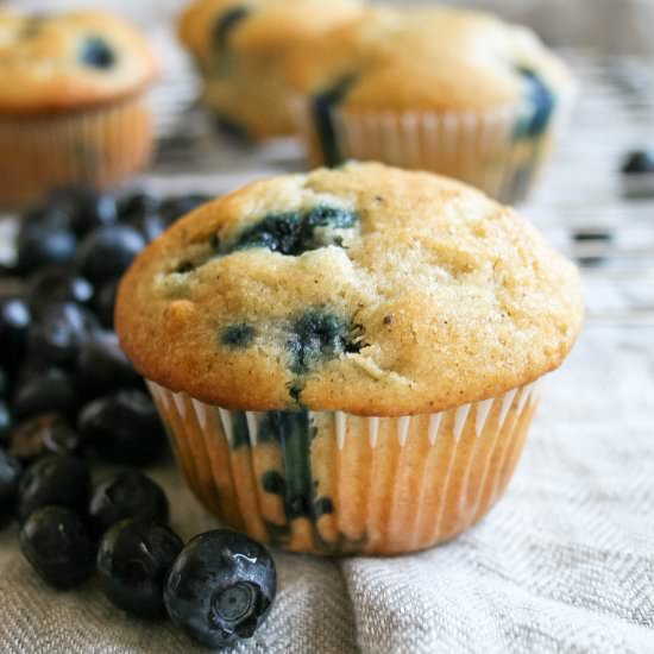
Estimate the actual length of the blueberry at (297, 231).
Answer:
0.023 metres.
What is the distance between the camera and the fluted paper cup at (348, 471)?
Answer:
0.211 metres.
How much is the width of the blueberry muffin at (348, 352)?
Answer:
0.070 metres.
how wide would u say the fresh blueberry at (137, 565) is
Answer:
0.014 metres.
